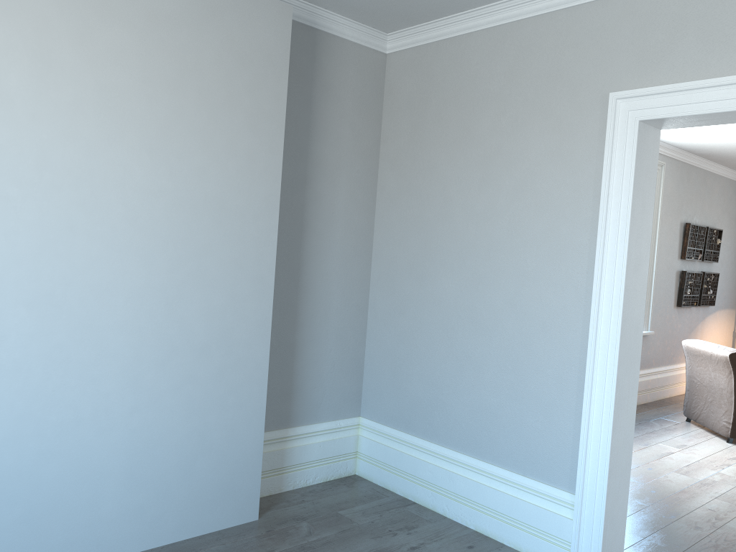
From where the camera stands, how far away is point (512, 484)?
3188 millimetres

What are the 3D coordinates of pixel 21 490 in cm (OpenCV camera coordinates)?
(-136, 86, 250)

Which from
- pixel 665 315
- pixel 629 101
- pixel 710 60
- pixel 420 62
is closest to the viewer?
pixel 710 60

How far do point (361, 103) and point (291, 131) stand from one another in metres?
0.56

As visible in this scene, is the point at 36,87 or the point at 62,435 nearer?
the point at 36,87

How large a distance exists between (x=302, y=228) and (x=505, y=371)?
54.2 inches

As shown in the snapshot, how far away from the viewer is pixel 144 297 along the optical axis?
2.77 meters

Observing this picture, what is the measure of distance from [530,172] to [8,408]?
254 centimetres

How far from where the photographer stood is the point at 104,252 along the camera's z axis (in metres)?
2.64

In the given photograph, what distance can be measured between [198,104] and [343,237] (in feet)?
4.24

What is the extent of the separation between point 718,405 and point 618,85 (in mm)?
3900

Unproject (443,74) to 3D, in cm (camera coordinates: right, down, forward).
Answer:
(43, -113, 364)

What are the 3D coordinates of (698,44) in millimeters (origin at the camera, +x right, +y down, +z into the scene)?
(1361, -933, 2620)

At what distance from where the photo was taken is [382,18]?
363 centimetres

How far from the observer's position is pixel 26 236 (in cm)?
244

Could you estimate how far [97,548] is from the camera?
8.92ft

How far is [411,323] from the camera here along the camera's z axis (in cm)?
377

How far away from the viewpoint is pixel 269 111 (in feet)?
10.3

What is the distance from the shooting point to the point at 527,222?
320 cm

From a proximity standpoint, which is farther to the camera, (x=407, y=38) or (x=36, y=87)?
(x=407, y=38)

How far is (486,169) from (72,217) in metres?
2.03

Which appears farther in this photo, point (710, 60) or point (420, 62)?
point (420, 62)

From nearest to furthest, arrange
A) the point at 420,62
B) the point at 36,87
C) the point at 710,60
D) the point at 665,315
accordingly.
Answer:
the point at 36,87
the point at 710,60
the point at 420,62
the point at 665,315
